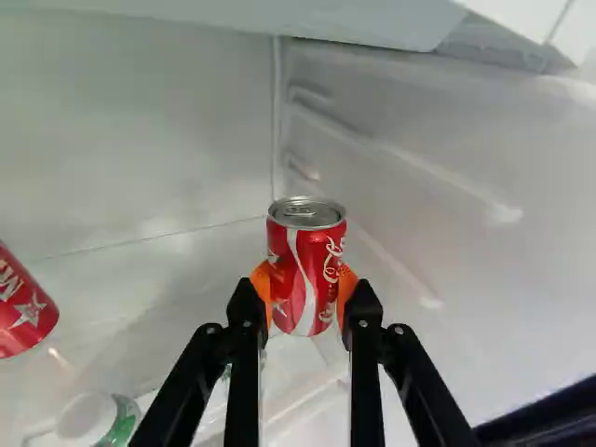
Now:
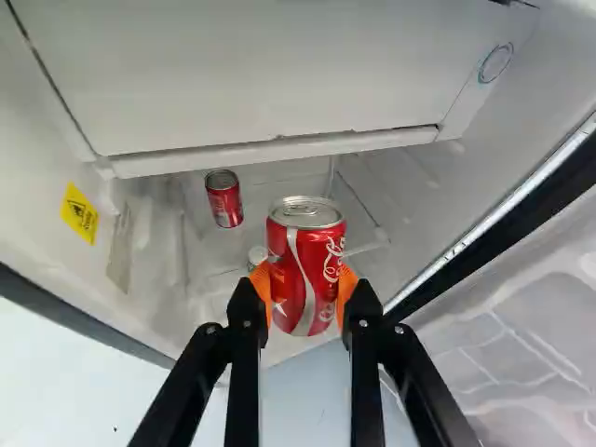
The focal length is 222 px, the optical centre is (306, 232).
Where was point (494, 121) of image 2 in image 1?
out of view
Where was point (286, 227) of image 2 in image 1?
moved
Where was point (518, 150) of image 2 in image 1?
out of view
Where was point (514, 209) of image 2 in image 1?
out of view
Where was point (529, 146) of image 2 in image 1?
out of view
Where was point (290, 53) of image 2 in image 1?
out of view
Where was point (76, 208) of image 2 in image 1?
out of view
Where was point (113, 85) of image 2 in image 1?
out of view
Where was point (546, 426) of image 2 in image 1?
out of view
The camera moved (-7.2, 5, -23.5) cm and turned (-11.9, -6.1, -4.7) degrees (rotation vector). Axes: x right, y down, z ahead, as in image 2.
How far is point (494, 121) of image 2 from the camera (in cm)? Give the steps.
Same point in image 1: out of view, so can't triangulate
Depth ≈ 25.2 cm
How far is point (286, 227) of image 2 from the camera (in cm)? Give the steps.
Same point in image 1: it moved, so can't triangulate
Depth ≈ 13.8 cm
